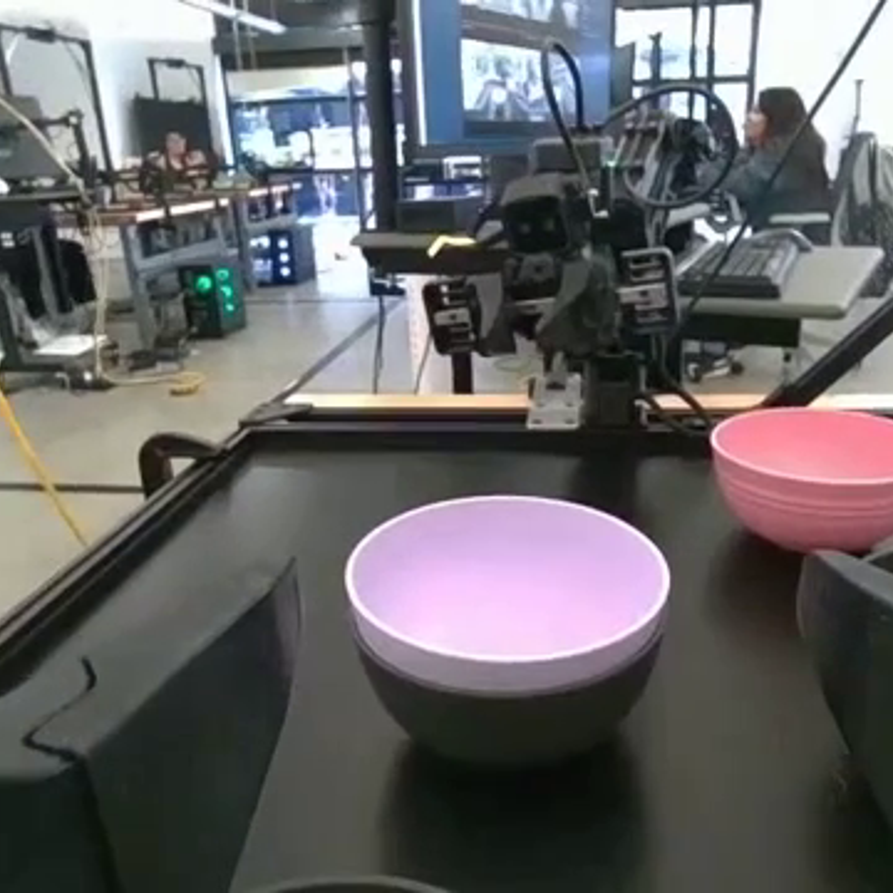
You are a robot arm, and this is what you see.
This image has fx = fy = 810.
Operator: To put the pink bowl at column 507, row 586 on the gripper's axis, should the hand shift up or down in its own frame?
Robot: down
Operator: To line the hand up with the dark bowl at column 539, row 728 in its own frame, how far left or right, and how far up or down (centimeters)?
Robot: 1.3 centimeters right, then 16.6 centimeters down
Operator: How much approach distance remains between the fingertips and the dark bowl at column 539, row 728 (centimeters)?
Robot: 17.9 centimeters
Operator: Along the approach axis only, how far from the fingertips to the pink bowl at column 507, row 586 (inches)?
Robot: 11.5 inches
